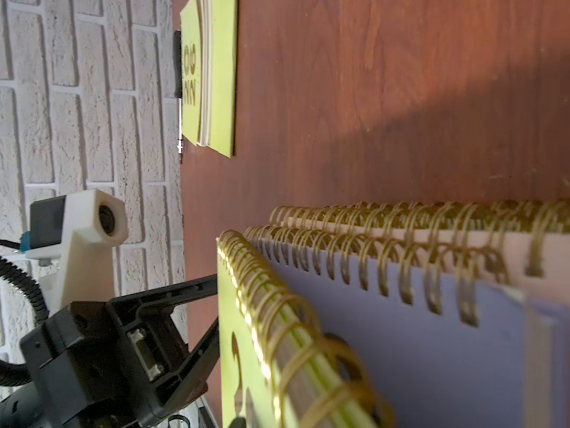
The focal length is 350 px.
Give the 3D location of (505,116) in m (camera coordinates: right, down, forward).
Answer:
(0.069, -0.028, 0.107)

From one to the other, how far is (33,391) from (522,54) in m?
0.253

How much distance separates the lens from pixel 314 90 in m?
0.210

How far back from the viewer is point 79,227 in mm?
229

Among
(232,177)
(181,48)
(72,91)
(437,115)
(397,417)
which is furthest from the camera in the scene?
(72,91)

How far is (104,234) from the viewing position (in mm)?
239

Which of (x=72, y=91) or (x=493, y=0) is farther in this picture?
(x=72, y=91)

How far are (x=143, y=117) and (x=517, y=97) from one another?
71.7 cm

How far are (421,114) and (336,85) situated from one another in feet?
0.210

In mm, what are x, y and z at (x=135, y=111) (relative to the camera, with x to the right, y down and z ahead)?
(-283, -180, 713)

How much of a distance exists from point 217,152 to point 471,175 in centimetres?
32.5

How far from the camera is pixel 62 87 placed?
0.662 metres

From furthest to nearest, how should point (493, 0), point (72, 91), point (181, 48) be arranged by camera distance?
1. point (72, 91)
2. point (181, 48)
3. point (493, 0)

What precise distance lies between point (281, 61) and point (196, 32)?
225 millimetres

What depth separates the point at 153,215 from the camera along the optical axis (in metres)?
0.727

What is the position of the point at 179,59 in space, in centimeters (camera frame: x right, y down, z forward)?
(-14.9, -20.5, 53.0)

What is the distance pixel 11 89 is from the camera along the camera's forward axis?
24.79 inches

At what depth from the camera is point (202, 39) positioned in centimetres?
41.4

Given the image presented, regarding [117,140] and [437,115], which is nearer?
[437,115]

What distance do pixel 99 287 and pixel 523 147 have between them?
9.96 inches

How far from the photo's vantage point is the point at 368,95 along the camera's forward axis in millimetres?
165

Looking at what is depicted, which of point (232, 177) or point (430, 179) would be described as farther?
point (232, 177)

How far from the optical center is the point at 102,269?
25.0 cm
